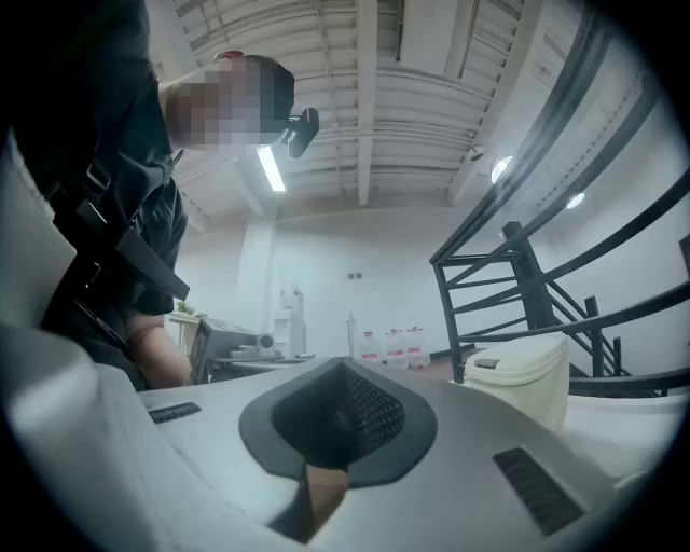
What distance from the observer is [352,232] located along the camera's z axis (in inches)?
118.75

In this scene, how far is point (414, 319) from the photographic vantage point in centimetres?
235.4

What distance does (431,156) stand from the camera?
244.5 centimetres

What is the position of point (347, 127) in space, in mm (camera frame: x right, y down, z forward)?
(55, -2239, 1997)

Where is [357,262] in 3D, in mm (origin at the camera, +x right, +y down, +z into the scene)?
(230, -202, 2803)

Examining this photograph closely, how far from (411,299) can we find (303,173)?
2.955 meters

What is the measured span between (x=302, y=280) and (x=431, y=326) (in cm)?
222.8

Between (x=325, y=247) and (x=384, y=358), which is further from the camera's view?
(x=325, y=247)

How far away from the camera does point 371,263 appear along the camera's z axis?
2778 millimetres

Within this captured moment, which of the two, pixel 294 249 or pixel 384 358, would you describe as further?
pixel 294 249

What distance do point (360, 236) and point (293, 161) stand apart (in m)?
1.834

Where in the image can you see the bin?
(523, 381)

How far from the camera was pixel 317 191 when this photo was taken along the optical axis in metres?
3.165

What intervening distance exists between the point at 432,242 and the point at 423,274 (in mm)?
722

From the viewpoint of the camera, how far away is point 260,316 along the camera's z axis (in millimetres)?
2340

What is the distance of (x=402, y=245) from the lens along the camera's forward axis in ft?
9.344

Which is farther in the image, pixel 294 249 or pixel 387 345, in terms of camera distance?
pixel 294 249

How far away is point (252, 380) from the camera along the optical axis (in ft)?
0.234
